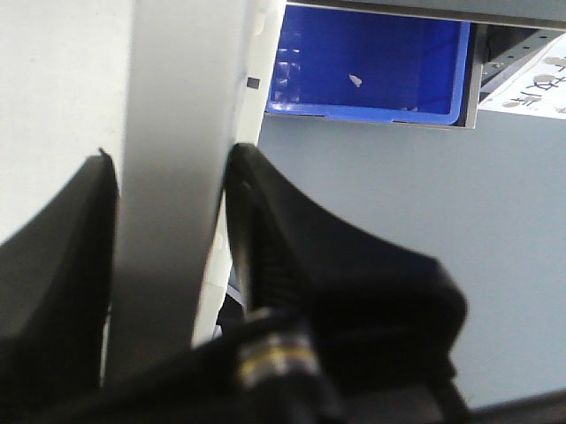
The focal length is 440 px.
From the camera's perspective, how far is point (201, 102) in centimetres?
9.3

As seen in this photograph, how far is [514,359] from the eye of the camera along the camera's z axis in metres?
1.119

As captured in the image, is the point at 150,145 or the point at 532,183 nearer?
the point at 150,145

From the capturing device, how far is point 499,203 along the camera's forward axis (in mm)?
1072

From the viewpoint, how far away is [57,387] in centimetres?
6.6

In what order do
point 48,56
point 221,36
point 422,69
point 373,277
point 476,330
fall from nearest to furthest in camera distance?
point 373,277, point 221,36, point 48,56, point 422,69, point 476,330

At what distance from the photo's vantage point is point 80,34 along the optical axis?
1.042ft

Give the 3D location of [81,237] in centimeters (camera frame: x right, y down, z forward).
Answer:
(-3.6, 0.7, 8.0)

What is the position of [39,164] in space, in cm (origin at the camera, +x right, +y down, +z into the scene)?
(-17.5, -2.3, 31.9)

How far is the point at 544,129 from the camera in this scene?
3.530 ft

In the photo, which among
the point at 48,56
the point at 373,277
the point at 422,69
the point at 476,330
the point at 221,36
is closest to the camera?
the point at 373,277

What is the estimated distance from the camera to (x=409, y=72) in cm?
101.1

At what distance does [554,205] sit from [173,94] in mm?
1199

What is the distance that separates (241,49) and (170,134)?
0.077 ft

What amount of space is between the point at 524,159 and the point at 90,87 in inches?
40.40

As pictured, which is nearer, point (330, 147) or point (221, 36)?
point (221, 36)

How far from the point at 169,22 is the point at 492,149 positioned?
3.632 ft

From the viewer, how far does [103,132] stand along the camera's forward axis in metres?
0.325

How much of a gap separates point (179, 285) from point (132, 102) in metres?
0.041

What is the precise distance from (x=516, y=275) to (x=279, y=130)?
69.6cm

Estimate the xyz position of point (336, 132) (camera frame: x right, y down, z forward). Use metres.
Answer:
(0.133, -0.158, 1.060)

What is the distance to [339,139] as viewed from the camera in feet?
3.443

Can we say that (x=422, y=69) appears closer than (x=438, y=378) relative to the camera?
No
